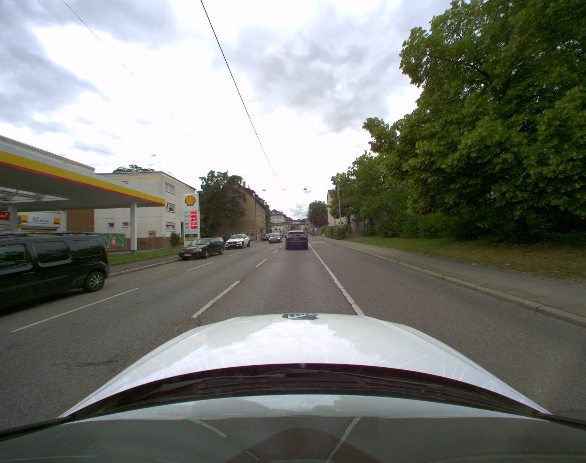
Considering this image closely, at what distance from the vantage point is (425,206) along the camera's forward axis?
11.2 m

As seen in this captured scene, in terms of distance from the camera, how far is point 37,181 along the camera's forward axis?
40.4 ft

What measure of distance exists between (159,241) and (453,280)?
3157cm

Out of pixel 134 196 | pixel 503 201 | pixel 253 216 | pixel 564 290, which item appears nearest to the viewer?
pixel 564 290

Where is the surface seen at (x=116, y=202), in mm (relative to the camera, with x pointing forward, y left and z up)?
(18825, 15467, 2371)

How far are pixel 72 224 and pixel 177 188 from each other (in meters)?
13.7

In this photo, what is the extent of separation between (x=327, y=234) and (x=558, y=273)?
142 ft

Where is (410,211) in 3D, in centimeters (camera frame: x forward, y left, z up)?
(1261, -654, 106)

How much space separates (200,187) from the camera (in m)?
47.1

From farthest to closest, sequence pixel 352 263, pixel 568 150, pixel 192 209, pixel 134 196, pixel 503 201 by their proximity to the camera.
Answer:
pixel 192 209 > pixel 134 196 > pixel 352 263 > pixel 503 201 > pixel 568 150

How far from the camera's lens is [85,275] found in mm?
6399

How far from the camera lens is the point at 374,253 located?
43.4 ft

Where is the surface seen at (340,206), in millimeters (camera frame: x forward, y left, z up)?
(41826, -8327, 4564)

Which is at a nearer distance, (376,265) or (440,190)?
(376,265)

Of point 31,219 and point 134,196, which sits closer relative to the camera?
point 134,196

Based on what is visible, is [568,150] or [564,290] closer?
[564,290]

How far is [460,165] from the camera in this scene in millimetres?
7743

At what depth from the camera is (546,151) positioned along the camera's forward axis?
5.89 meters

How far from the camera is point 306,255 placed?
13.8m

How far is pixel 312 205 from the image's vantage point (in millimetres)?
75544

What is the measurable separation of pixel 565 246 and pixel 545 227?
3697 millimetres

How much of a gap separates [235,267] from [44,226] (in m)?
32.4

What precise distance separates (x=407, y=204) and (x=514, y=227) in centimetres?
494
